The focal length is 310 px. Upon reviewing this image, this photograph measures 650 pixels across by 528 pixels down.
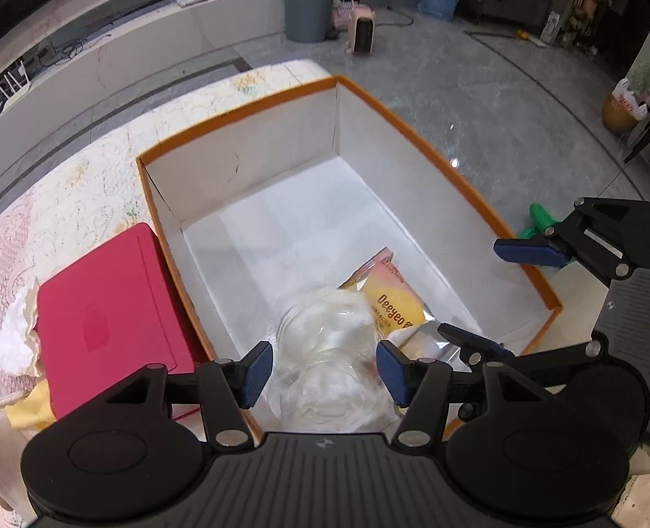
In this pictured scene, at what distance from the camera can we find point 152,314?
14.5cm

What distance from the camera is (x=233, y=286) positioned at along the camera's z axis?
10.69 inches

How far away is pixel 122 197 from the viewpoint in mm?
322

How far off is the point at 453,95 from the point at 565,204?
2.037 feet

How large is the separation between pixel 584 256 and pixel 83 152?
0.598 m

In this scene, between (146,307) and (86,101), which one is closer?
(146,307)

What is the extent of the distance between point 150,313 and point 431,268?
237mm

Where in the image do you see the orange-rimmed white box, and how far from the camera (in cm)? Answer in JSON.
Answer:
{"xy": [257, 171], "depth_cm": 30.4}

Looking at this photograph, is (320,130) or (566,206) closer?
(320,130)

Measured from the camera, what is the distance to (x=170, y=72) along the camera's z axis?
3.801 feet

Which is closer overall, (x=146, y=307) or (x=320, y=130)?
(x=146, y=307)

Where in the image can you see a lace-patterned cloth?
[53,212]

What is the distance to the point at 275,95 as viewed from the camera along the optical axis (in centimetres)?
23.9

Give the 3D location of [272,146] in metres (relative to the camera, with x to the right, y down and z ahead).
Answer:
(-0.051, -0.116, 0.289)

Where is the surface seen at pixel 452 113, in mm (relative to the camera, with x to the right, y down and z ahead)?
(480, -573, 1010)

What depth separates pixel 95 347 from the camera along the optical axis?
0.442 ft

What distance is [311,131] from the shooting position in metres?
0.299

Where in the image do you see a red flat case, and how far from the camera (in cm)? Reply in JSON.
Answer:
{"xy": [107, 325], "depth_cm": 14.1}

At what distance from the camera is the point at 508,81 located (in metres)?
1.196

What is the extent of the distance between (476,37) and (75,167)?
7.275 feet
